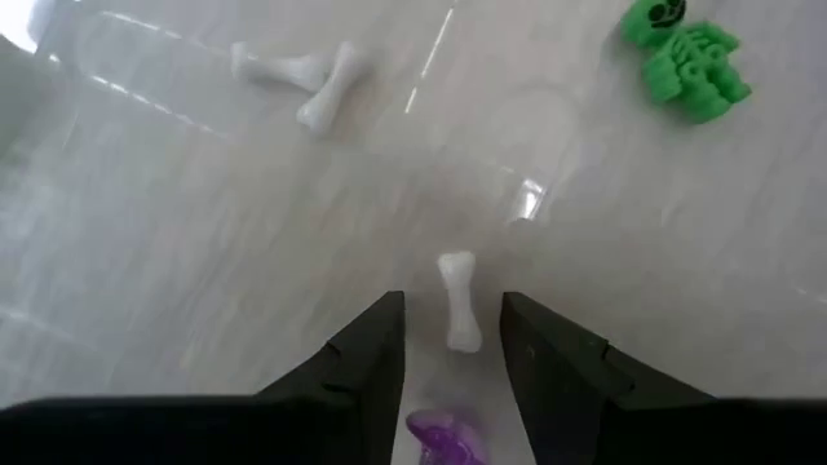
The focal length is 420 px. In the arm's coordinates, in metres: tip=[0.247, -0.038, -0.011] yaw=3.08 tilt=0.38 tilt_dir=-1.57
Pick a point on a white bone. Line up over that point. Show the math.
White bone: pixel (455, 304)
Where the gripper would land: (455, 309)
Gap right in the picture ≈ -0.001 m
Gap up in the picture ≈ 0.002 m
Picture right, in the arm's axes = (cos(yaw), sin(yaw)) = (cos(3.08), sin(3.08)) = (-0.998, 0.062)
Picture up, in the arm's axes = (-sin(yaw), cos(yaw)) = (-0.062, -0.998)
Move = gap right × picture right + gap up × picture up = -0.001 × (-0.998, 0.062) + 0.002 × (-0.062, -0.998) = (0.001, -0.002) m
Goal = tip + move = (0.247, -0.038) + (0.001, -0.002) = (0.248, -0.040) m
Distance to move = √(0.001² + (-0.002)²) = 0.002 m
Lined up before moving (within 0.02 m)? 0.002 < 0.02, so yes
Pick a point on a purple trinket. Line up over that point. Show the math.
Purple trinket: pixel (445, 438)
Where the gripper would land: (455, 309)
Gap right in the picture ≈ -0.003 m
Gap up in the picture ≈ -0.031 m
Picture right, in the arm's axes = (cos(yaw), sin(yaw)) = (cos(3.08), sin(3.08)) = (-0.998, 0.062)
Picture up, in the arm's axes = (-sin(yaw), cos(yaw)) = (-0.062, -0.998)
Move = gap right × picture right + gap up × picture up = -0.003 × (-0.998, 0.062) + (-0.031) × (-0.062, -0.998) = (0.005, 0.031) m
Goal = tip + move = (0.247, -0.038) + (0.005, 0.031) = (0.252, -0.007) m
Distance to move = √(0.005² + 0.031²) = 0.031 m
Lined up before moving (within 0.02 m)? 0.031 ≥ 0.02, so no
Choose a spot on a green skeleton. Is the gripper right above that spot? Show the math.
Green skeleton: pixel (684, 63)
Where the gripper would land: (455, 309)
Gap right in the picture ≈ 0.052 m
Gap up in the picture ≈ 0.059 m
Picture right, in the arm's axes = (cos(yaw), sin(yaw)) = (cos(3.08), sin(3.08)) = (-0.998, 0.062)
Picture up, in the arm's axes = (-sin(yaw), cos(yaw)) = (-0.062, -0.998)
Move = gap right × picture right + gap up × picture up = 0.052 × (-0.998, 0.062) + 0.059 × (-0.062, -0.998) = (-0.056, -0.056) m
Goal = tip + move = (0.247, -0.038) + (-0.056, -0.056) = (0.191, -0.094) m
Distance to move = √((-0.056)² + (-0.056)²) = 0.079 m
Lined up (within 0.02 m)? 0.079 ≥ 0.02, so no
